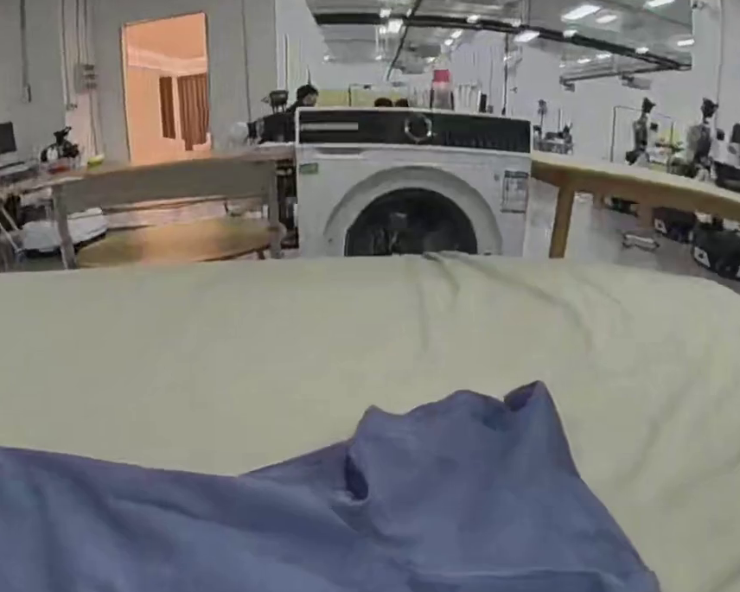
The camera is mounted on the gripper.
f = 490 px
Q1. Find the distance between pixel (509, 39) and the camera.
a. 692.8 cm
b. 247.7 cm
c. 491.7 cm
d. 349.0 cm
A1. a

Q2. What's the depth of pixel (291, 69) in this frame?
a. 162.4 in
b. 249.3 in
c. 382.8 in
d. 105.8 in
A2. b

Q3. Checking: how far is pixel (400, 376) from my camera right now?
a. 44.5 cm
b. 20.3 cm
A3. a

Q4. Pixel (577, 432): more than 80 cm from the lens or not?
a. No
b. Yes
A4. a

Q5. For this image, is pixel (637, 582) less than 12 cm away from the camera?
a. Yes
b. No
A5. b

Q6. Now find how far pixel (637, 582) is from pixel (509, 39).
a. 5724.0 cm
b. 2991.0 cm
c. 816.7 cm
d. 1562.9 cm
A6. c

